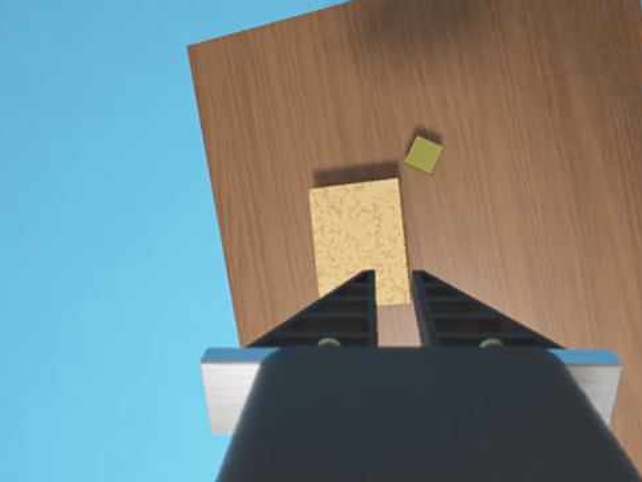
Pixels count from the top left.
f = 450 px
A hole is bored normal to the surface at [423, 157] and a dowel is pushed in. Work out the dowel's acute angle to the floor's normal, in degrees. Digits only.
0
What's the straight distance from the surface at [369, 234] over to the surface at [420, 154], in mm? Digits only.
79
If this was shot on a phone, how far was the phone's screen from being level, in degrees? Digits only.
14
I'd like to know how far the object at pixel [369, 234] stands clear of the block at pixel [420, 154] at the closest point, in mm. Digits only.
16
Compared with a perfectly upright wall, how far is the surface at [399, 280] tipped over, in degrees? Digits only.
90
